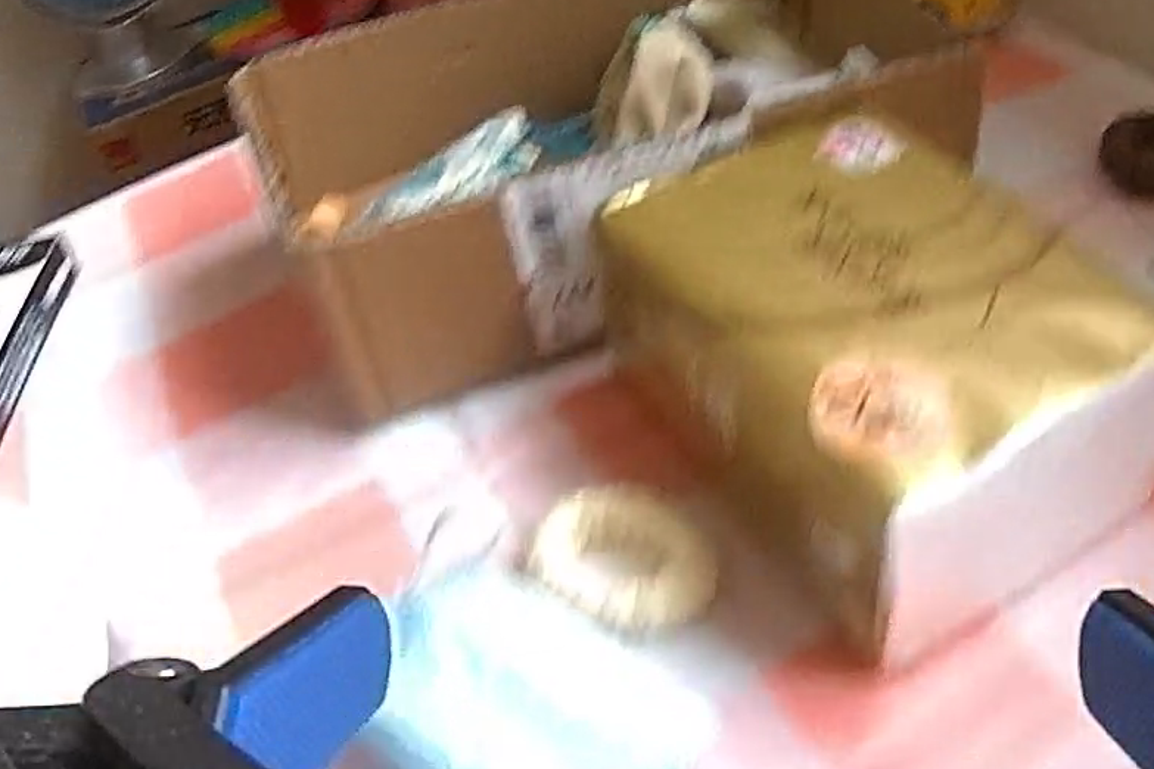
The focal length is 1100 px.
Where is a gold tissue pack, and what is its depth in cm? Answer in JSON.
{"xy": [932, 397], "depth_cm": 22.6}
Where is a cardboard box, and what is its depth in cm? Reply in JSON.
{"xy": [439, 304], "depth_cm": 29.6}
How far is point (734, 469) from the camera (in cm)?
27.0
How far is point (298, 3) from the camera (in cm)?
104.7
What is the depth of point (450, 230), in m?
0.28
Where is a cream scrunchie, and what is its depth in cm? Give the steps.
Pixel: (619, 557)
Opposite edges: (551, 512), (705, 608)
Size in the image = sqrt((705 - 551)**2 + (608 - 512)**2) = 181 px
Physical size ~ 4.5 cm
Depth = focal length * physical size / size in the image = 1100 * 4.5 / 181 = 27.3 cm
